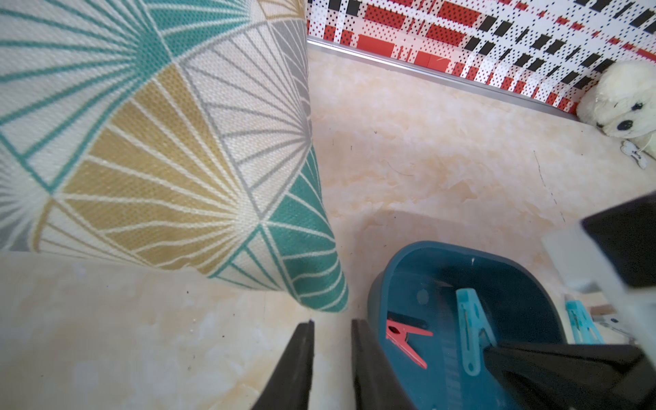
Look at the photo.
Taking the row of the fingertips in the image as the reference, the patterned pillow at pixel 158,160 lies above it.
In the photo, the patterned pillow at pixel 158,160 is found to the left of the gripper.
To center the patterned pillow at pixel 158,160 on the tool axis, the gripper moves 7.3 cm to the left and 5.9 cm up.
